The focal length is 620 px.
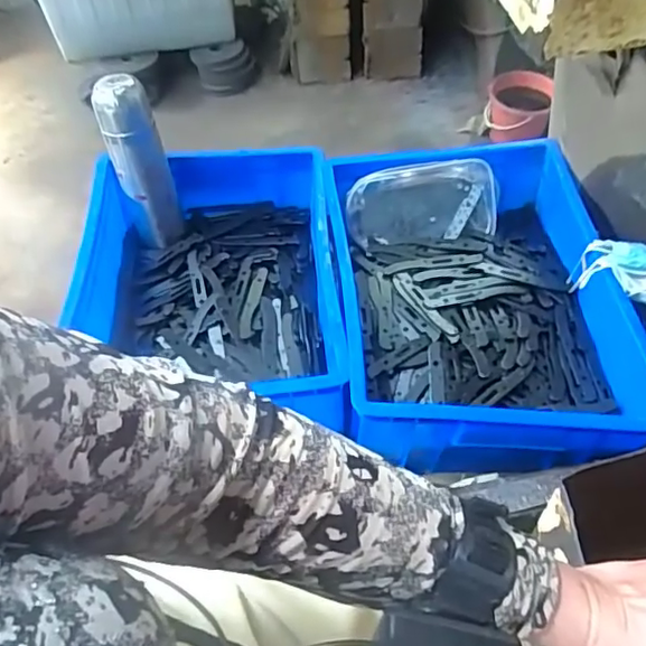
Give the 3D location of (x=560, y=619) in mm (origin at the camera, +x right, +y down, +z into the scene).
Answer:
(125, 157, 333)

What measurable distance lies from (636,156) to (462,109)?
162.7 cm

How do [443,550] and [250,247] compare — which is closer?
[443,550]

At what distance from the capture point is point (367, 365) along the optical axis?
2.275ft

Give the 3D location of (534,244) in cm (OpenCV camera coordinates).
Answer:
(26.9, -10.0, 78.9)

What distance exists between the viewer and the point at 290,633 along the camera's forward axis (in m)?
0.488

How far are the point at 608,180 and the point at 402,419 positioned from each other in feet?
1.227

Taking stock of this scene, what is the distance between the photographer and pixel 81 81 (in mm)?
2187

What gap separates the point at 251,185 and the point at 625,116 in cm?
48.0

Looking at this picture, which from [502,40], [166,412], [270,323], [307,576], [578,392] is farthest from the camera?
[502,40]

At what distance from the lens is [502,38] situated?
7.003ft

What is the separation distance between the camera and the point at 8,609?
190mm

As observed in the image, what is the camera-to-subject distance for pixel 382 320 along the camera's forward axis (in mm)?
739

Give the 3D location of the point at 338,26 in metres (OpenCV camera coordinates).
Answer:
(0.054, -1.025, 2.113)

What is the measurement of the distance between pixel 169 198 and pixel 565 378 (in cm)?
54.1

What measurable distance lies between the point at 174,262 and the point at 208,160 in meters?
0.151

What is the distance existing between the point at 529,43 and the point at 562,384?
5.686ft

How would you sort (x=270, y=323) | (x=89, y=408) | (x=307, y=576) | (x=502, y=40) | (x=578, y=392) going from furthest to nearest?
(x=502, y=40), (x=270, y=323), (x=578, y=392), (x=307, y=576), (x=89, y=408)

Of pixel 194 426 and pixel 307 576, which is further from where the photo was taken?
pixel 307 576

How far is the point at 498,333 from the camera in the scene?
2.350 feet

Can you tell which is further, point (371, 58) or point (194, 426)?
point (371, 58)

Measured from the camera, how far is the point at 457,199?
2.680ft

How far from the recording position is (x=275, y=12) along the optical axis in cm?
252.1
